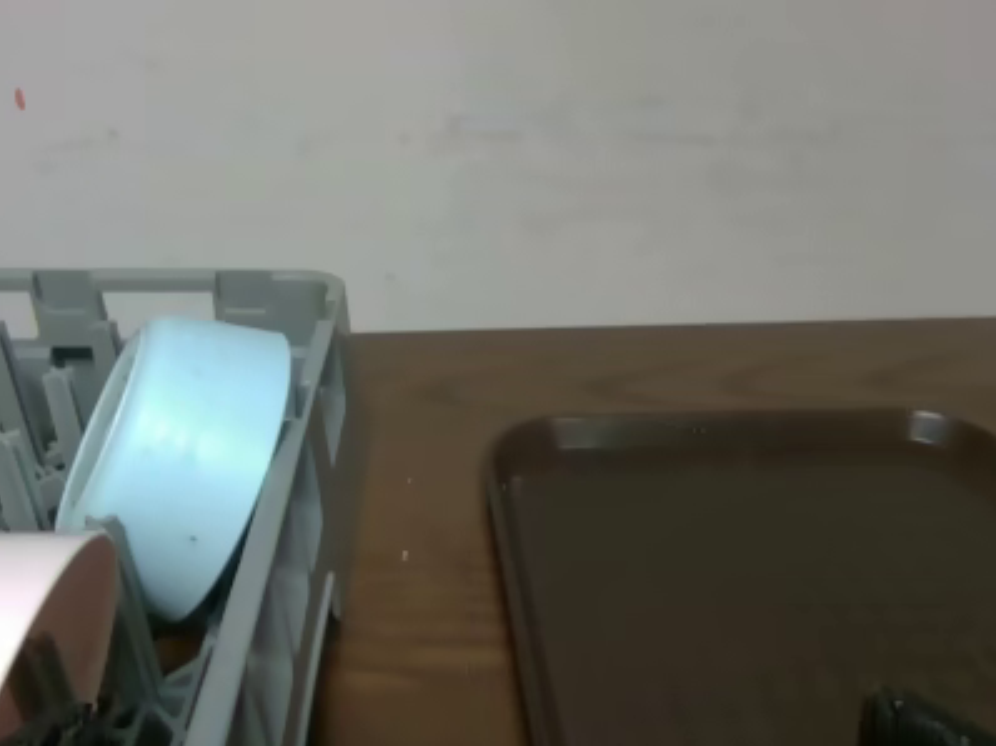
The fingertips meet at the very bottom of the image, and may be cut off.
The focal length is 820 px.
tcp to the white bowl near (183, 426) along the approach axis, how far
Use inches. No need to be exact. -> 7 inches
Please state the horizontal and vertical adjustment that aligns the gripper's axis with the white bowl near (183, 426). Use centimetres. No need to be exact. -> Left by 9 centimetres, then down by 4 centimetres
